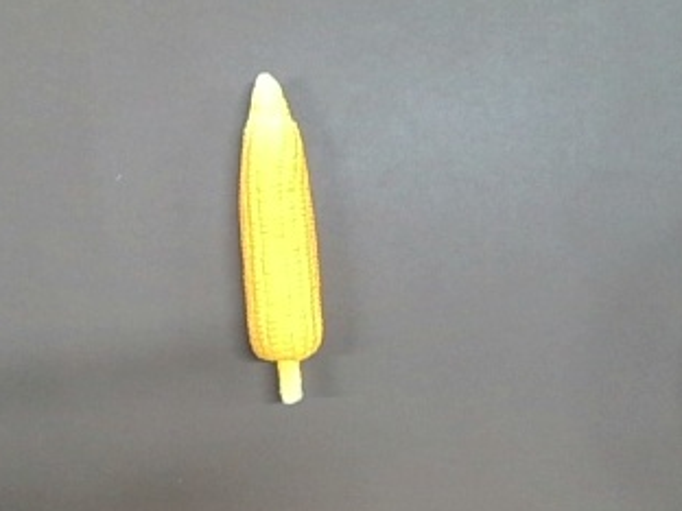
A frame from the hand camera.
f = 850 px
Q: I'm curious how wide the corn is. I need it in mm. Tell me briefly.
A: The width across the corn works out to 47 mm.
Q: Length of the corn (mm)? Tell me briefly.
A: Physically, the corn is about 212 mm in length.
